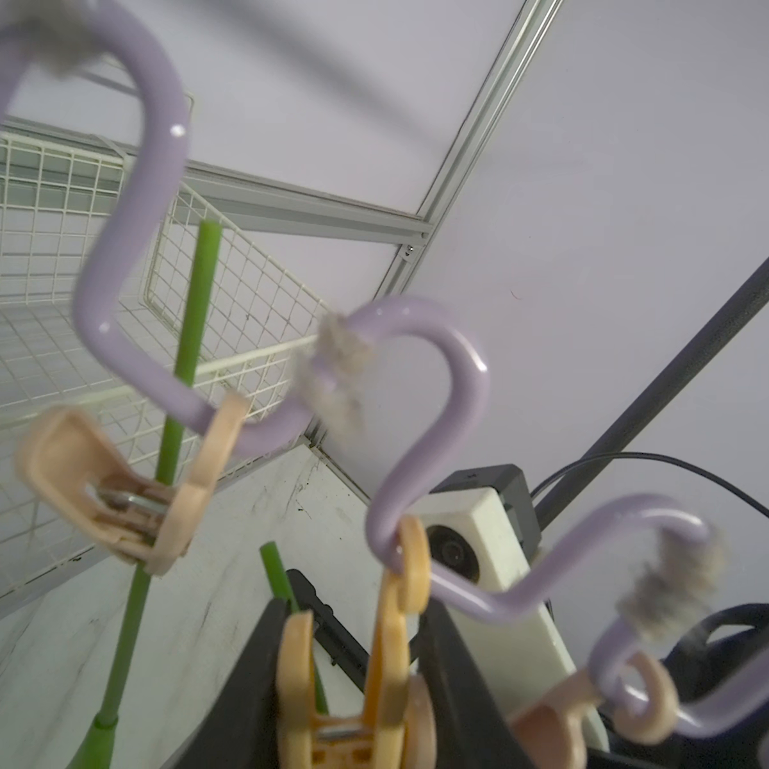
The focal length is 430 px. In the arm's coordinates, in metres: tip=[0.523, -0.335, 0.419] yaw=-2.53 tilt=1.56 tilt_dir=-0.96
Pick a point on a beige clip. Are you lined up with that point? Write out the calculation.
Beige clip: at (387, 738)
Going straight down, the gripper lands at: (358, 622)
Offset right in the image ≈ -0.003 m
Offset up in the image ≈ -0.029 m
Image right, in the arm's axes = (cos(yaw), sin(yaw)) = (cos(-2.53), sin(-2.53)) = (-0.819, -0.574)
Image up, in the arm's axes = (-sin(yaw), cos(yaw)) = (0.574, -0.819)
Move = offset right × image right + offset up × image up = -0.003 × (-0.819, -0.574) + (-0.029) × (0.574, -0.819) = (-0.014, 0.025) m
New position = tip + move = (0.523, -0.335) + (-0.014, 0.025) = (0.509, -0.310) m
Length of the move = √((-0.014)² + 0.025²) = 0.029 m
Lined up (within 0.02 m)? 0.029 ≥ 0.02, so no
